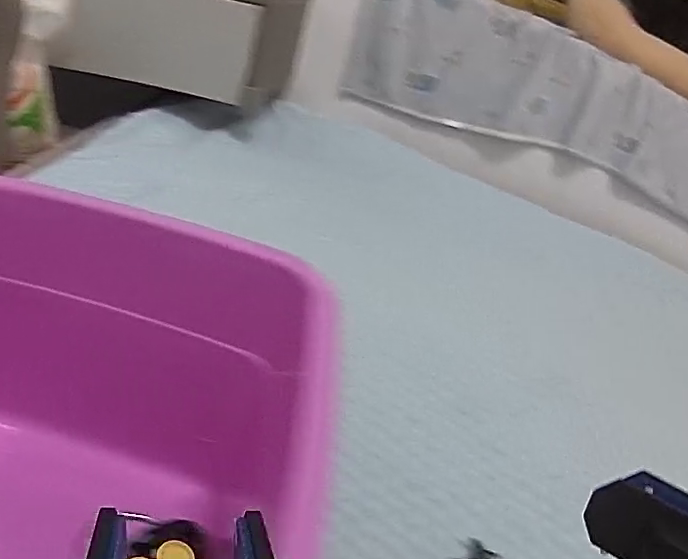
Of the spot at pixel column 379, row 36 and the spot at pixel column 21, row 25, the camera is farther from the spot at pixel column 379, row 36.
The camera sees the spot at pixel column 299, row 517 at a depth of 19.7 cm.
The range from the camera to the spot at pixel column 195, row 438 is 39.4 cm.
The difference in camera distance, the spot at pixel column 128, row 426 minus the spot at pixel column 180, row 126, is -62.1 cm.
